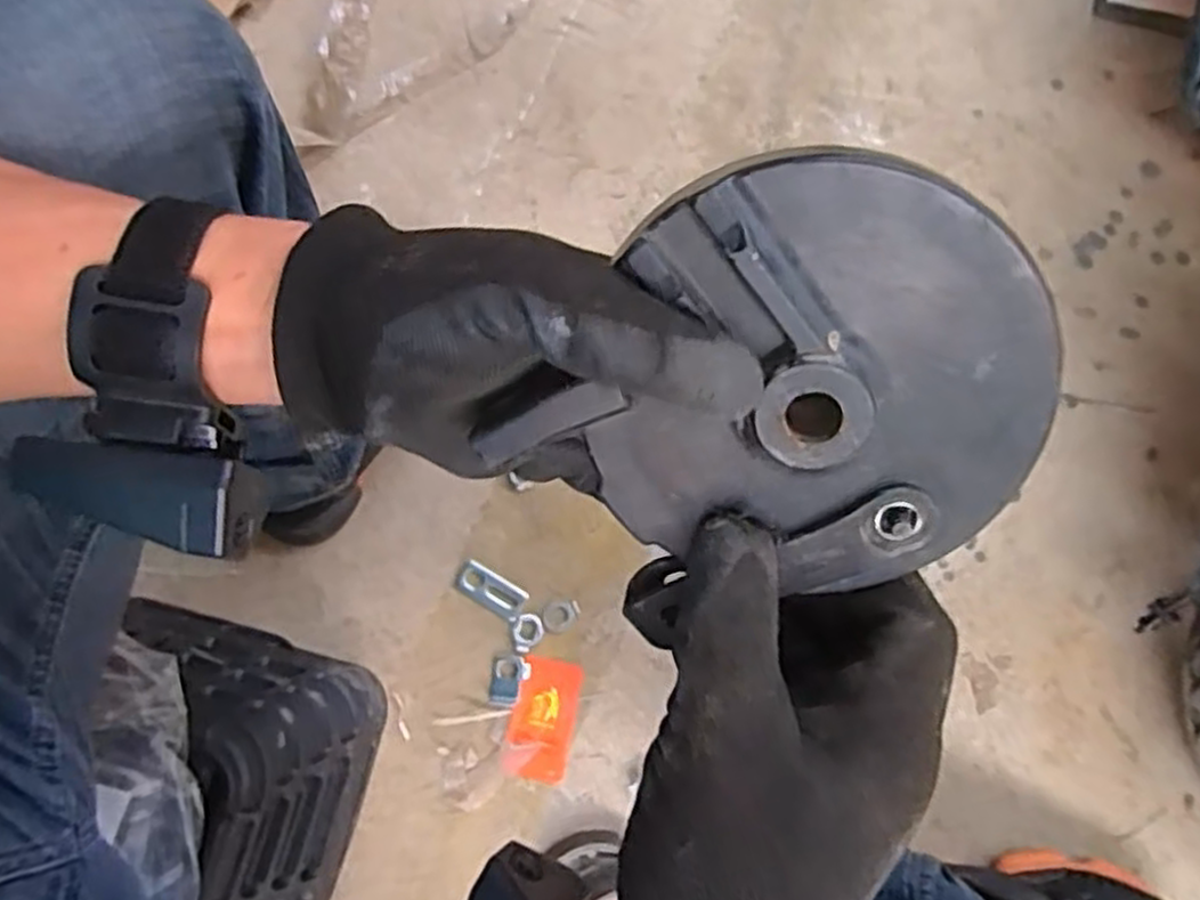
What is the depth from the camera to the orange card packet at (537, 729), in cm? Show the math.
Edge pixels: (554, 658), (528, 782)
Actual size across the view ≈ 10.3 cm
Apparent size = √((554 − 528)² + (782 − 658)²) = 127 px
Focal length ≈ 850 px
Depth = focal length × actual size ÷ apparent size = 850 × 10.3 ÷ 127 = 68.9 cm
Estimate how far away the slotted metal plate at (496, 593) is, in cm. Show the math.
Edge pixels: (458, 571), (523, 611)
Actual size across the view ≈ 6.4 cm
Apparent size = √((523 − 458)² + (611 − 571)²) = 76 px
Depth = focal length × actual size ÷ apparent size = 850 × 6.4 ÷ 76 = 71.6 cm
